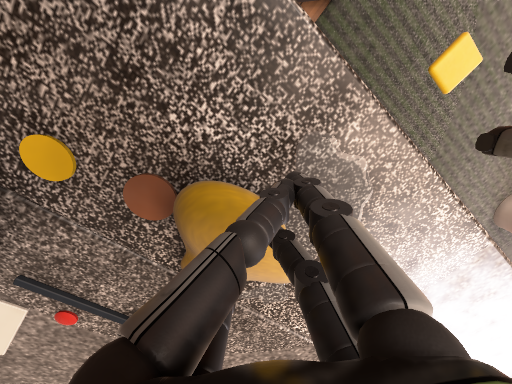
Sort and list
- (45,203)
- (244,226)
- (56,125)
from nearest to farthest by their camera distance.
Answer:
(244,226) → (56,125) → (45,203)

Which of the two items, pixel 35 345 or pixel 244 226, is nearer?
pixel 244 226

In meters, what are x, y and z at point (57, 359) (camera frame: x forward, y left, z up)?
(0.342, 0.364, -0.307)

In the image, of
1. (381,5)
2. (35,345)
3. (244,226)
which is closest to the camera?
(244,226)

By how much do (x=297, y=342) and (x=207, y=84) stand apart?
45.3 centimetres

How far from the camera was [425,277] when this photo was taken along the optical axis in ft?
1.008

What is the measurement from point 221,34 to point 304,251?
0.640 ft

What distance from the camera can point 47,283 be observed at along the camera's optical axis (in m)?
0.270

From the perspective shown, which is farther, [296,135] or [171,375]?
[296,135]

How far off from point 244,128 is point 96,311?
35.4 cm

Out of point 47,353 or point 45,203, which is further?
point 47,353

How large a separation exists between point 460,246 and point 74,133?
0.528 meters

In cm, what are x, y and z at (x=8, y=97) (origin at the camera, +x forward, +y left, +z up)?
(17.8, 23.6, 9.0)

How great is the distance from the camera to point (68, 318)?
293 mm

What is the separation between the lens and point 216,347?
71 mm

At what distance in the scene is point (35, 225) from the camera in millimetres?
232

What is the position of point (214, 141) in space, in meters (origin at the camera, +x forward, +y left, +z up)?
(0.204, 0.045, 0.055)

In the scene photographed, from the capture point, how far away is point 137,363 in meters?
0.036

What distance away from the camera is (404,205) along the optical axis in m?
0.250

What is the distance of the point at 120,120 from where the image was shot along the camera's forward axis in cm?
19.1

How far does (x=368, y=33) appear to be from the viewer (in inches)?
36.00

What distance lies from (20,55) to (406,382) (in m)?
0.308

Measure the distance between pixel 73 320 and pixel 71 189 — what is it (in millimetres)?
235
